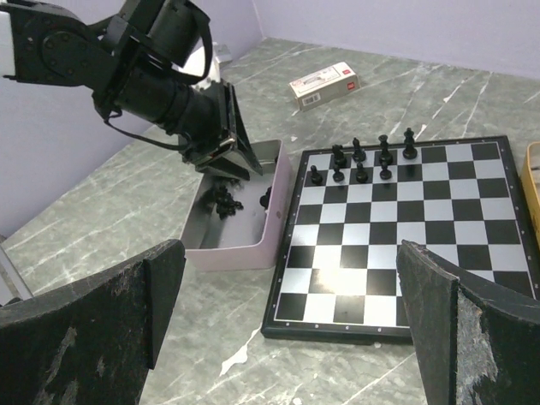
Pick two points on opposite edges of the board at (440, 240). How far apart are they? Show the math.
Actual span ~ 28.1 cm
Edge pixels: (279, 252), (533, 234)
Span in pixels = sqrt((533 - 279)**2 + (252 - 234)**2) = 255 px
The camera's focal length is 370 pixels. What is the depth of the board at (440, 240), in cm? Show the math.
Distance = focal length * actual span / span in pixels = 370 * 28.1 / 255 = 40.8 cm
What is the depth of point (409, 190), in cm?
46.6
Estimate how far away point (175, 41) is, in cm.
36.0
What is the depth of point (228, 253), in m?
0.44
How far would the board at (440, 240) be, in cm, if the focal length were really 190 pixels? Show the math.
Distance = focal length * actual span / span in pixels = 190 * 28.1 / 255 = 20.9 cm
